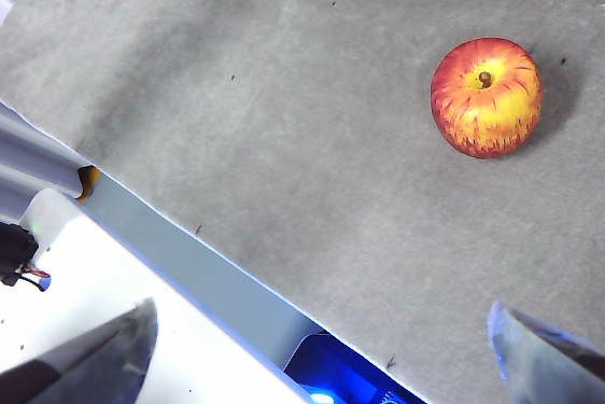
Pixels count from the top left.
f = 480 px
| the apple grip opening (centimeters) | 7 |
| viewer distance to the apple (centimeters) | 30 |
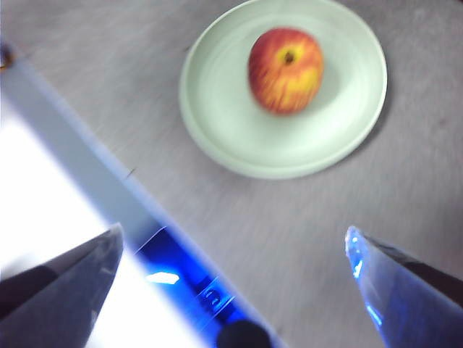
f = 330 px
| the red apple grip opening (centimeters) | 6 |
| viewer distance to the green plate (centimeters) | 35 |
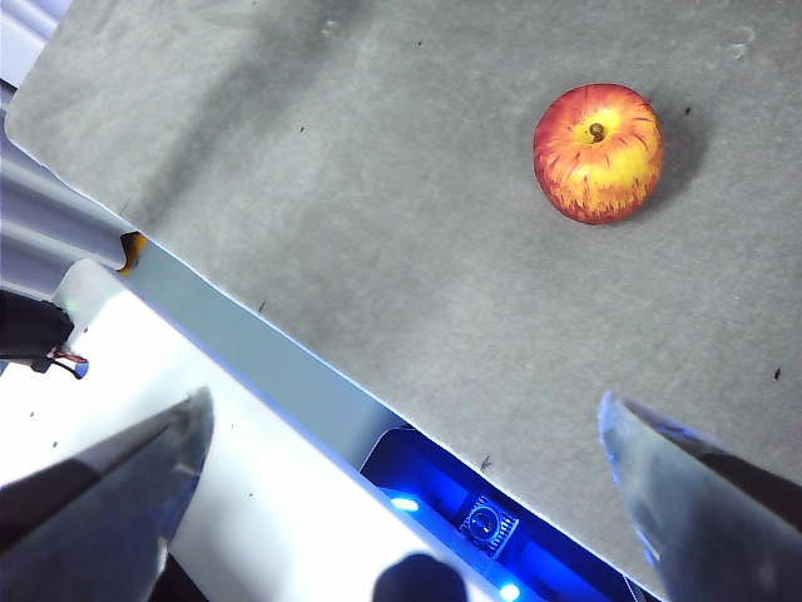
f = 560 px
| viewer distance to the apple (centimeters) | 30 |
